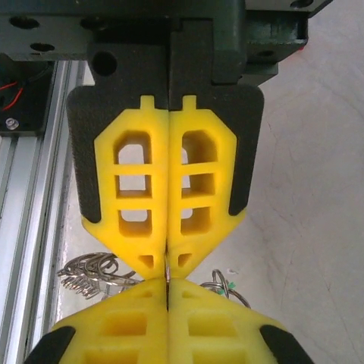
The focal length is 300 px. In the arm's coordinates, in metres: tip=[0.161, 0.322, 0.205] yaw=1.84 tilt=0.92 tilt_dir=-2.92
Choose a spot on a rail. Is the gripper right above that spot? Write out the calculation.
Rail: at (7, 251)
Spot straight below the gripper: (153, 317)
Offset right in the image ≈ -0.142 m
Offset up in the image ≈ 0.059 m
Image right, in the arm's axes = (cos(yaw), sin(yaw)) = (cos(1.84), sin(1.84)) = (-0.266, 0.964)
Image up, in the arm's axes = (-sin(yaw), cos(yaw)) = (-0.964, -0.266)
Move = offset right × image right + offset up × image up = -0.142 × (-0.266, 0.964) + 0.059 × (-0.964, -0.266) = (-0.019, -0.153) m
Target = tip + move = (0.161, 0.322) + (-0.019, -0.153) = (0.142, 0.169) m
Distance to move = √((-0.019)² + (-0.153)²) = 0.154 m
Lined up (within 0.02 m)? 0.154 ≥ 0.02, so no
